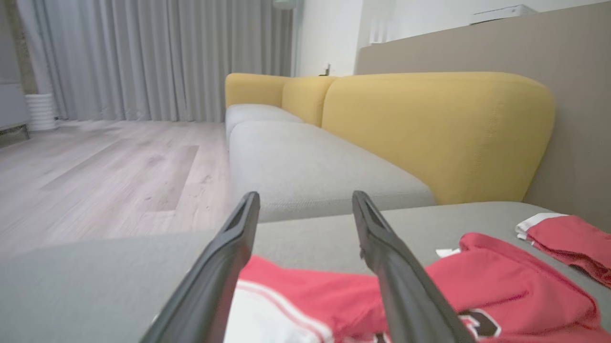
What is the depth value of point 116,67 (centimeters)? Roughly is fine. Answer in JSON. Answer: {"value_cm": 275}
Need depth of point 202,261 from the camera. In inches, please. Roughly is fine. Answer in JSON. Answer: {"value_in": 3}
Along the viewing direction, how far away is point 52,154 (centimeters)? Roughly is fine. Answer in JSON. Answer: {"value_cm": 163}
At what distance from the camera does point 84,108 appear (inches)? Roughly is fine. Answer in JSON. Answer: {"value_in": 109}
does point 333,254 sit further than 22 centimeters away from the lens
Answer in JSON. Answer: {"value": true}
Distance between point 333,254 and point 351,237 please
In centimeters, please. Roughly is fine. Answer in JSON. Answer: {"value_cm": 5}
